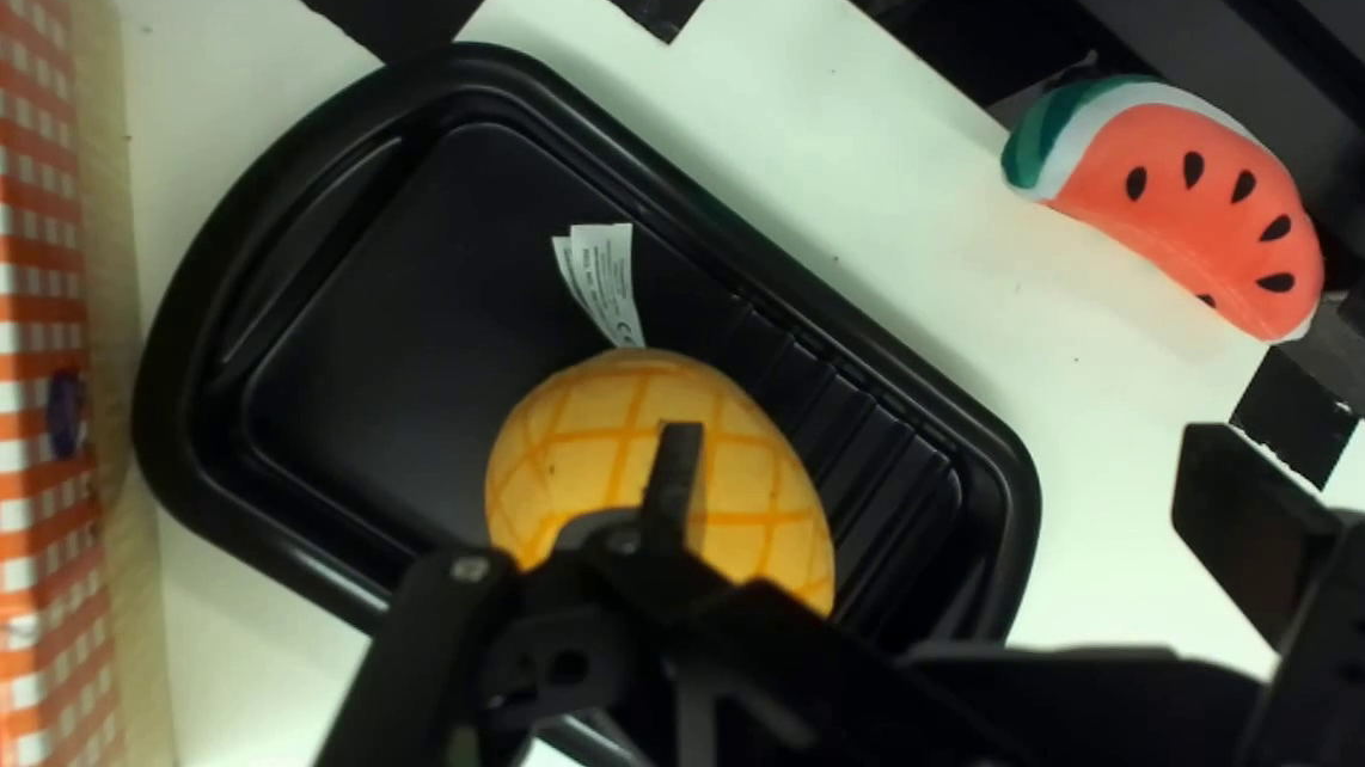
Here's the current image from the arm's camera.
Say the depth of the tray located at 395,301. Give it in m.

0.261 meters

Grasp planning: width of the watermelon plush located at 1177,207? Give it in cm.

4.9 centimeters

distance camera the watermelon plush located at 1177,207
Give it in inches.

10.5 inches

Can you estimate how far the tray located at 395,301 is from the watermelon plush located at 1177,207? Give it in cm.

23.8 centimeters

